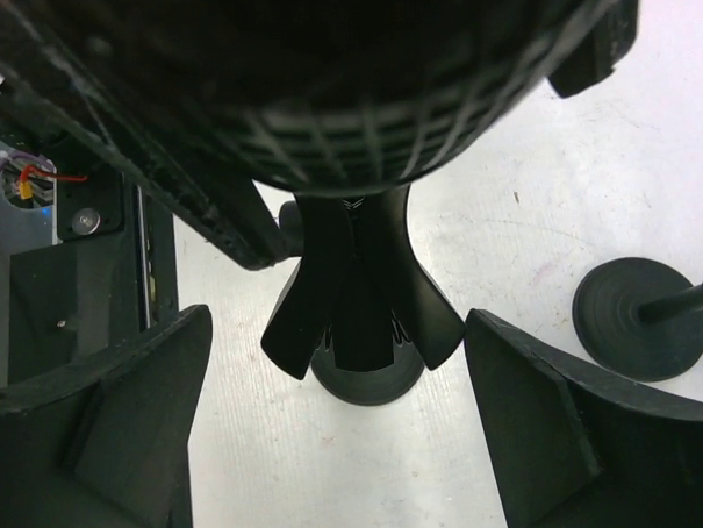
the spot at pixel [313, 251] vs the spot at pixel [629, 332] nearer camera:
the spot at pixel [313, 251]
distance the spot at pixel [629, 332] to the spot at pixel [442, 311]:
0.339 m
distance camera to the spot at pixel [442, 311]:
0.134 m
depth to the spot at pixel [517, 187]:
0.456 m
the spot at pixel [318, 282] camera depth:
0.129 m
